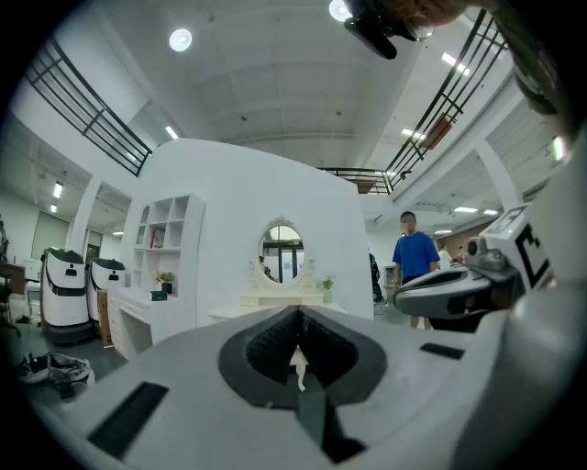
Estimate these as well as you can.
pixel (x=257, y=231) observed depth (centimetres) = 142
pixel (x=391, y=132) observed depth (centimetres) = 350
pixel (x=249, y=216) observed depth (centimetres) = 147
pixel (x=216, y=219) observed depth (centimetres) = 150
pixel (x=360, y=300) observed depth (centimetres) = 116
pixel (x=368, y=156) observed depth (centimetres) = 435
